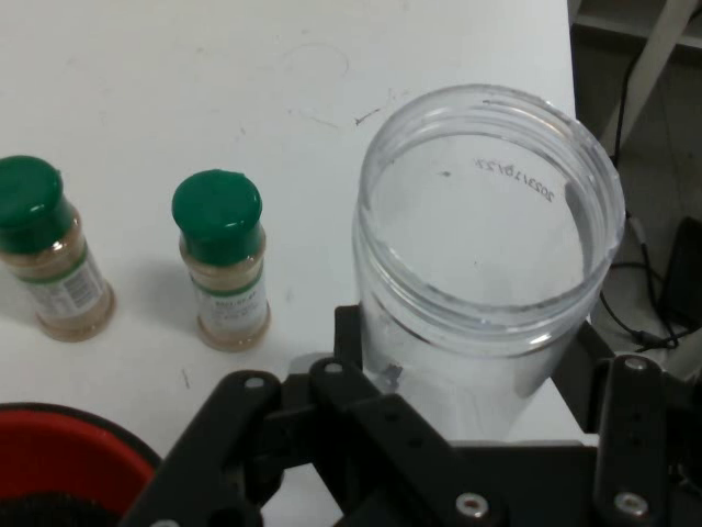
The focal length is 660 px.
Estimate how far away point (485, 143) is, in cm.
17.2
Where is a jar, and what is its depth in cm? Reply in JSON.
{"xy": [45, 251], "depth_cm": 28.1}
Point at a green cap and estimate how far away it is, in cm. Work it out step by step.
Location: (217, 205)
Opposite edges: (217, 170), (217, 266)
Apparent size = 266 - 170 = 96 px
Physical size: about 4.0 cm
Distance = focal length * physical size / apparent size = 660 * 4.0 / 96 = 27.5 cm
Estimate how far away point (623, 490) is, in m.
0.099
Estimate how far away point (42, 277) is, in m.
0.291
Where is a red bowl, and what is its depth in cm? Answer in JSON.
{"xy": [57, 449], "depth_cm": 26.4}
